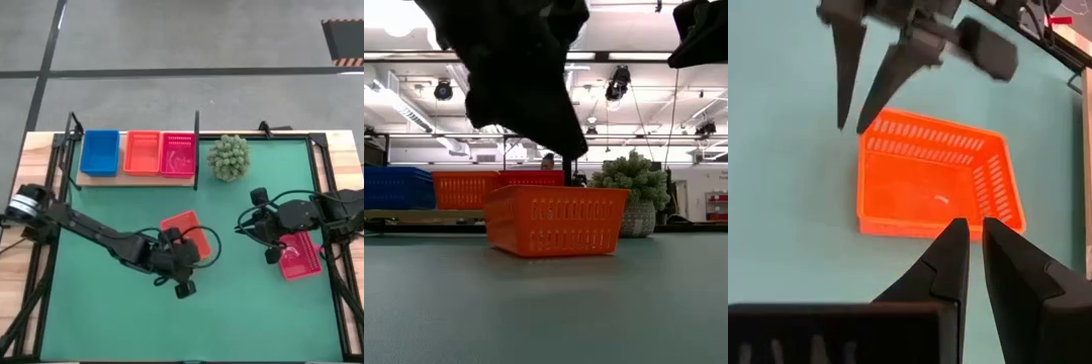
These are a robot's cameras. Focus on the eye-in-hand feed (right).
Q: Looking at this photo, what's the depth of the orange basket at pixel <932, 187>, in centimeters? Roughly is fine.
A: That's 34 centimeters.
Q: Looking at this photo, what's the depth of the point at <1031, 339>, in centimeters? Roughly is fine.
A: That's 6 centimeters.
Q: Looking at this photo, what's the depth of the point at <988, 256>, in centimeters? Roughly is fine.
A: That's 9 centimeters.
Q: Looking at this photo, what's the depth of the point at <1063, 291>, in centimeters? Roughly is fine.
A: That's 6 centimeters.
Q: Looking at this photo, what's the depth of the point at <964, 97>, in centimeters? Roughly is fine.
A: That's 44 centimeters.
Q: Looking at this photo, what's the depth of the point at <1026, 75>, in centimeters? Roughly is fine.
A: That's 52 centimeters.
